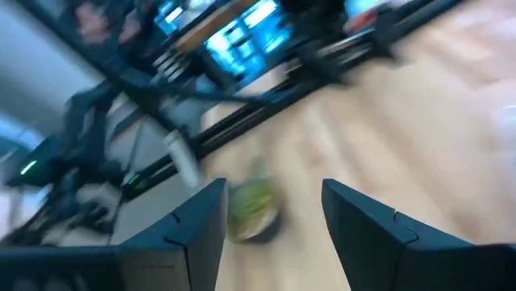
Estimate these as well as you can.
Operator: How far is the spiky potted plant located at column 253, row 212 from the end of the gripper fingers?
Robot: Around 29.3 cm.
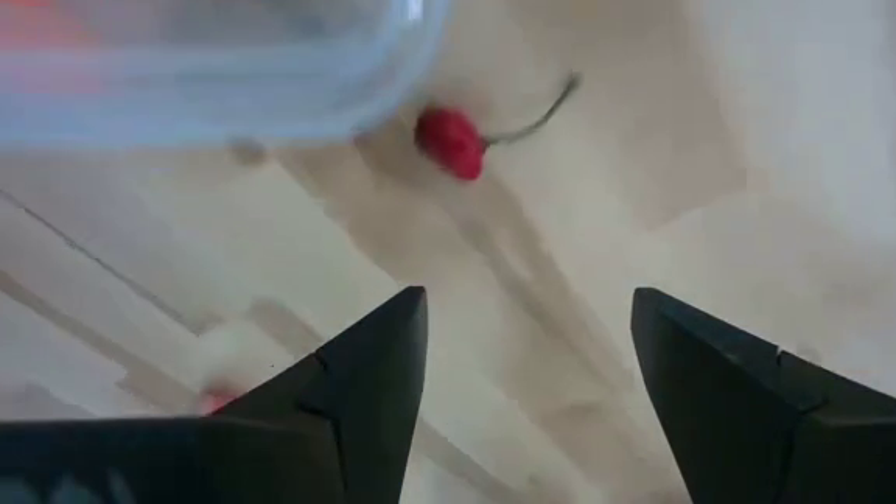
Operator: How far is the stem located at column 532, row 126 from the end of the gripper fingers?
Robot: Around 7.1 cm.
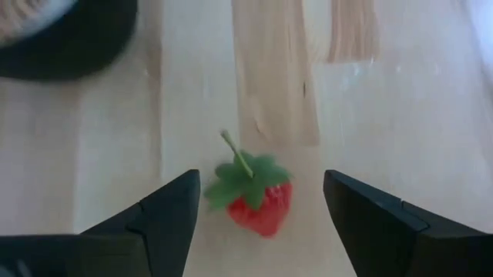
Operator: How far is the red strawberry located at column 258, row 201 from the end of the gripper fingers?
Robot: Around 1.7 cm.
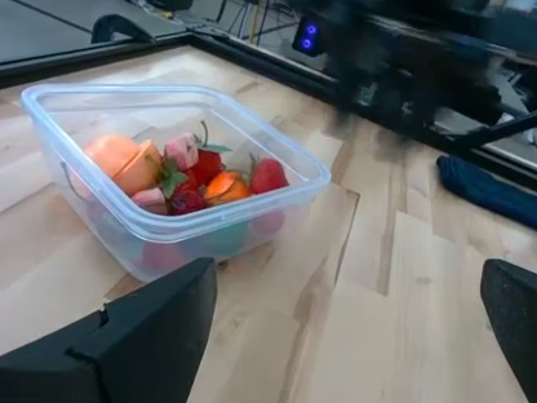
Operator: How far is the tupperware located at column 176, row 172 from the end of the gripper fingers?
Robot: Around 24.7 cm.
